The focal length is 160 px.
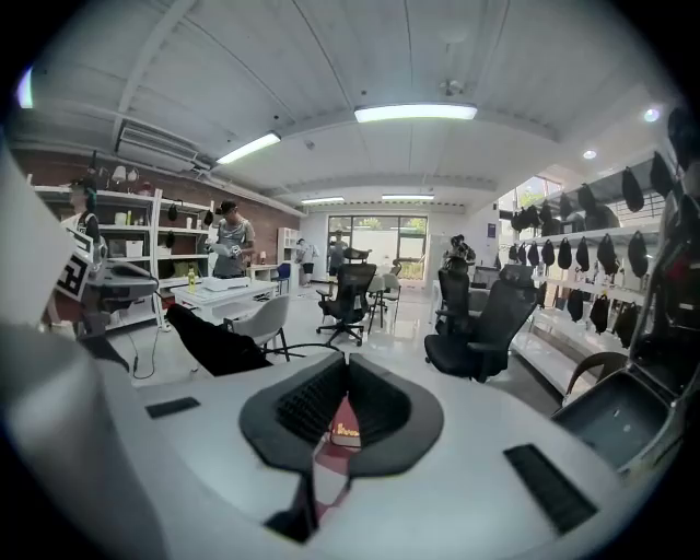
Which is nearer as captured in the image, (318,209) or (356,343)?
(356,343)

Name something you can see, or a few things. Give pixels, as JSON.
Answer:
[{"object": "bag", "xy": [218, 341]}, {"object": "cord", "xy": [316, 346]}]

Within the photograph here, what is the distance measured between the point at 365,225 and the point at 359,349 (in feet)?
12.424

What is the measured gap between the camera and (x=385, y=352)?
177.4 cm

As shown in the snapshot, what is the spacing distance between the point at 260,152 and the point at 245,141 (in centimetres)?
37.7

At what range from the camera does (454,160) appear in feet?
7.317

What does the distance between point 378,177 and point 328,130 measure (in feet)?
5.462

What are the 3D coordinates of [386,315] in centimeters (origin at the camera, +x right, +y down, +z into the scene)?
(69.5, 80.8, 301.4)

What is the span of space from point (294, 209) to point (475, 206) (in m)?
5.319

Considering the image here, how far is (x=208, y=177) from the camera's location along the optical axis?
2318mm

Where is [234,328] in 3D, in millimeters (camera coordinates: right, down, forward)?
(-762, 370, 928)

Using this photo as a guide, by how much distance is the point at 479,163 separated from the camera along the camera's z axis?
6.901 ft

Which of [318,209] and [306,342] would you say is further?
[318,209]

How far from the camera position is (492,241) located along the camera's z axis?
4.073m

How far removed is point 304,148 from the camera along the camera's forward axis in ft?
7.599

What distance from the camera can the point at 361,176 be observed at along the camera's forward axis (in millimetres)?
3349

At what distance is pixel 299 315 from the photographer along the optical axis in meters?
2.817

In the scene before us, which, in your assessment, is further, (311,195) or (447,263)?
(311,195)
